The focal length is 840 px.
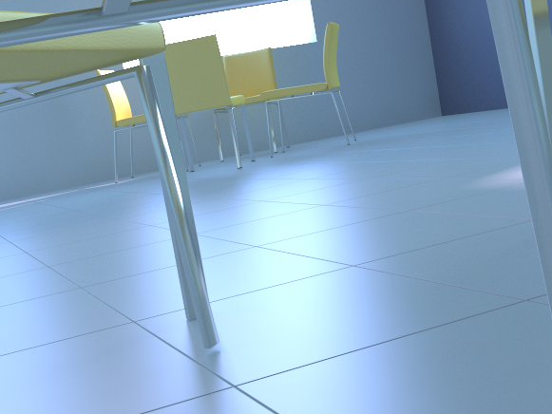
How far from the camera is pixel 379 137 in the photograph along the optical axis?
5.09 metres

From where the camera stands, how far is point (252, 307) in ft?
3.73

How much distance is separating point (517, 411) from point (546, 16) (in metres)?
0.86

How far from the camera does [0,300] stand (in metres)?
1.53

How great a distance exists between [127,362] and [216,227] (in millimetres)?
1118

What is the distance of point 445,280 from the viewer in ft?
3.63

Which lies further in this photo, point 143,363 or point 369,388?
point 143,363

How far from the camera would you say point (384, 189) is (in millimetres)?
2274

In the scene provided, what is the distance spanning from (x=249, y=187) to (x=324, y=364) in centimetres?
226

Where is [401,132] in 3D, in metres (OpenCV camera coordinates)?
(0.76, -0.46, 5.21)

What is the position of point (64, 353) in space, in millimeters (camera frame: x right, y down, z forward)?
(-267, 185, 1049)

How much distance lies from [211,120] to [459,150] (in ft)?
9.95

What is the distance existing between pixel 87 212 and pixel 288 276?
2.07m

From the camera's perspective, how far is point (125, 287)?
145 cm

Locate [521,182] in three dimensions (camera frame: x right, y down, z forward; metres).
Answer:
(0.55, -0.05, 1.94)

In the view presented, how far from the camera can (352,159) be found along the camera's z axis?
3582 millimetres

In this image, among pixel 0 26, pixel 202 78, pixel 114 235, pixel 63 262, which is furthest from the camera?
pixel 202 78

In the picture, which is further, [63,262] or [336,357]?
[63,262]

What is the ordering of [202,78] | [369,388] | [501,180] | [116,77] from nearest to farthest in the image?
[369,388] → [116,77] → [501,180] → [202,78]

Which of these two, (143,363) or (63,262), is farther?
(63,262)

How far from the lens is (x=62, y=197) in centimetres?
450

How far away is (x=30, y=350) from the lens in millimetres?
1093

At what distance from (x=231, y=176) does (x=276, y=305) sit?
2.78m
